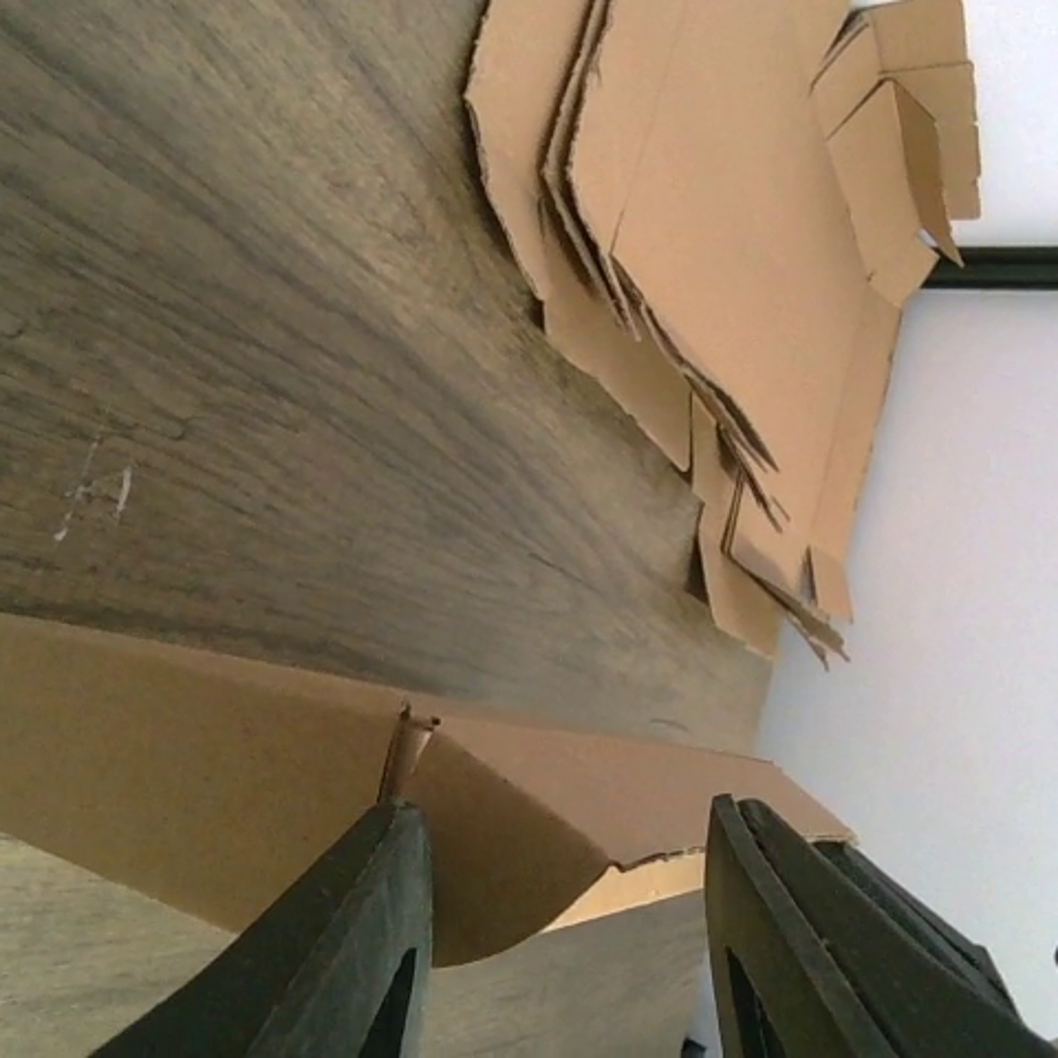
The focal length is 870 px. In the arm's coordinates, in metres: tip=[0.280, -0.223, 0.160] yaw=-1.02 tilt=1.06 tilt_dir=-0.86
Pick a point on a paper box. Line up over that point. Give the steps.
Paper box: pixel (186, 772)
Spot straight below the gripper: (569, 851)
Gap right in the picture: about -0.010 m
Gap up in the picture: about -0.001 m
Picture right, in the arm's axes = (cos(yaw), sin(yaw)) = (cos(-1.02), sin(-1.02)) = (0.523, -0.852)
Picture up, in the arm's axes = (-sin(yaw), cos(yaw)) = (0.852, 0.523)
Move = gap right * picture right + gap up * picture up = -0.010 * (0.523, -0.852) + (-0.001) * (0.852, 0.523) = (-0.006, 0.008) m
Target = tip + move = (0.280, -0.223) + (-0.006, 0.008) = (0.274, -0.215) m
Length of the move = sqrt((-0.006)^2 + 0.008^2) = 0.010 m
Lined up to begin with (within 0.02 m)? 0.010 < 0.02, so yes
